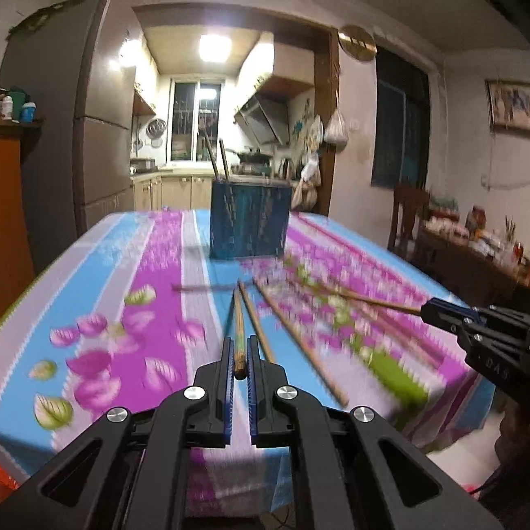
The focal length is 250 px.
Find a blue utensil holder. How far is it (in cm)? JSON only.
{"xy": [249, 220], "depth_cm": 41.6}
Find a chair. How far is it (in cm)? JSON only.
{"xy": [407, 215], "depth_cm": 174.7}
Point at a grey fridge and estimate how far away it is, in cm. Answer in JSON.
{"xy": [97, 122], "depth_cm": 75.0}
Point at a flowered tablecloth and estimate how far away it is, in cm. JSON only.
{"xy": [142, 293], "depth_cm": 32.5}
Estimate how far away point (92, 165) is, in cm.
79.8
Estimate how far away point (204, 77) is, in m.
2.764
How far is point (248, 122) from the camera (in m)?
2.630
